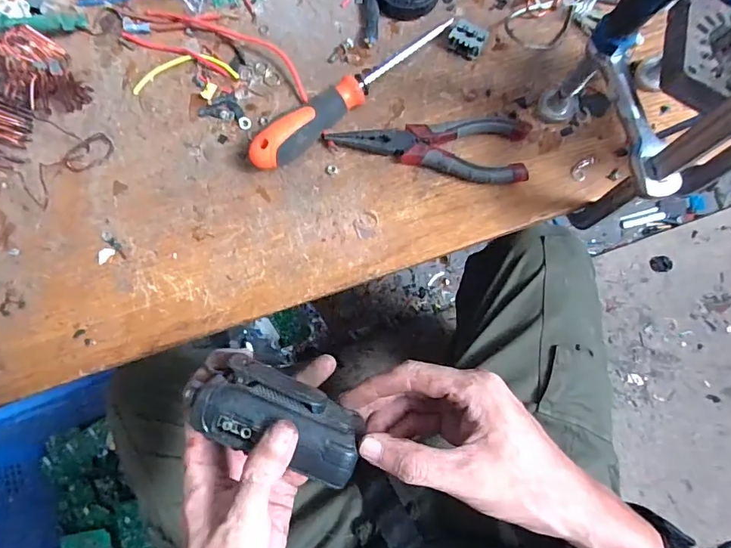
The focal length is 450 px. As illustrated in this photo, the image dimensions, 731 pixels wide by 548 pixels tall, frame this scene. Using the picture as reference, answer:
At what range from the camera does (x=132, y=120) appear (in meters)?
0.389

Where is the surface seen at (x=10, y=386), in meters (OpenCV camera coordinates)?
(-0.281, 0.089, 0.357)

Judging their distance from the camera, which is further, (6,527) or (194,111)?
(6,527)

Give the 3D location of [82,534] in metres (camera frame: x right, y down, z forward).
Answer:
(-0.565, 0.520, 0.899)

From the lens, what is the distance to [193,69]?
392mm

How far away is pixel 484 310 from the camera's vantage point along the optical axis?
519mm

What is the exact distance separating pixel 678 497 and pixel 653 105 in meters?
0.893

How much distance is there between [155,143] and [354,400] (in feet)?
0.907

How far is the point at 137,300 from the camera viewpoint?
36.2cm

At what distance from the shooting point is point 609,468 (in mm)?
449

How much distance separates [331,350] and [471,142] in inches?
30.41

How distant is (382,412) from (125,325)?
8.52 inches

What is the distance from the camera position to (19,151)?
0.387 meters

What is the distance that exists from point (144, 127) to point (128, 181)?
5.0 centimetres

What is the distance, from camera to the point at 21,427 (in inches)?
35.26

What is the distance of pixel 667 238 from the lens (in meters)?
1.023

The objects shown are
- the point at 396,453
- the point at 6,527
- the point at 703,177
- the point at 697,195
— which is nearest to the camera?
the point at 396,453

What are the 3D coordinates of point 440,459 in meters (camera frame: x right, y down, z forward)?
(0.041, 0.101, 0.244)

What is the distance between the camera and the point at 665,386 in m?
0.954

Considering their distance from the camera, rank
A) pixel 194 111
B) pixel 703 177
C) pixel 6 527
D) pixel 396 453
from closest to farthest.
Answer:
1. pixel 396 453
2. pixel 703 177
3. pixel 194 111
4. pixel 6 527

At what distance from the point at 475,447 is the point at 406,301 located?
0.814 meters

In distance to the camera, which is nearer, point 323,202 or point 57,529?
point 323,202

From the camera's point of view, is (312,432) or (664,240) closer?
(312,432)
